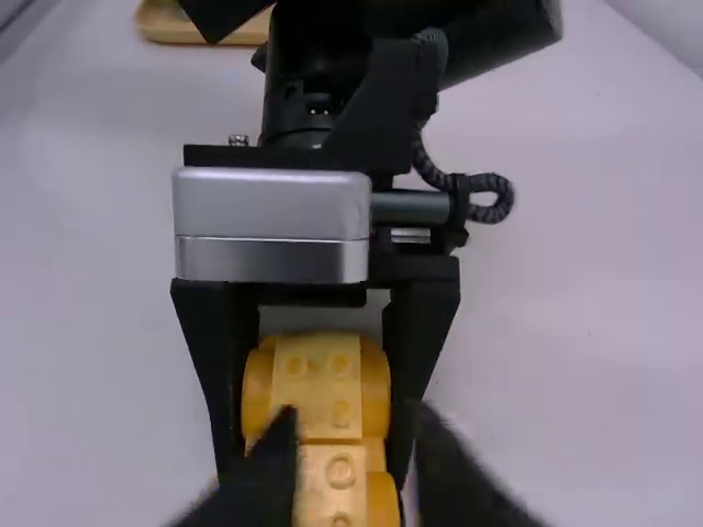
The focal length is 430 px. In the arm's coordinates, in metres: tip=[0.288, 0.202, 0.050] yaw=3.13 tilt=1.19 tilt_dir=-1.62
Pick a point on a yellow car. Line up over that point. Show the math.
Yellow car: at (317, 385)
Spot straight below the gripper: (342, 489)
Error right in the image ≈ -0.009 m
Error up in the image ≈ 0.034 m
Image right, in the arm's axes = (cos(yaw), sin(yaw)) = (cos(3.13), sin(3.13)) = (-1.000, 0.012)
Image up, in the arm's axes = (-sin(yaw), cos(yaw)) = (-0.012, -1.000)
Move = error right × image right + error up × image up = -0.009 × (-1.000, 0.012) + 0.034 × (-0.012, -1.000) = (0.009, -0.034) m
New position = tip + move = (0.288, 0.202) + (0.009, -0.034) = (0.297, 0.168) m
Length of the move = √(0.009² + (-0.034)²) = 0.035 m
Lined up before moving (within 0.02 m)? 0.035 ≥ 0.02, so no
